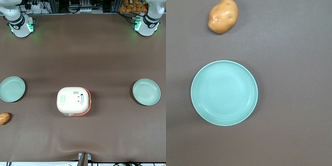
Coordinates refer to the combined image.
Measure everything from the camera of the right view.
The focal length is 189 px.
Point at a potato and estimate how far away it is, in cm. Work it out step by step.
Position in the image: (223, 16)
Edge pixels: (210, 29), (236, 3)
Size in pixels = sqrt((236 - 210)^2 + (29 - 3)^2) = 37 px
Actual size: about 9.2 cm
Depth = focal length * actual size / size in pixels = 189 * 9.2 / 37 = 47.0 cm
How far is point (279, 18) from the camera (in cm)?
52.8
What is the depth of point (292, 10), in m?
0.524
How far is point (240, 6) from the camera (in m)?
0.517
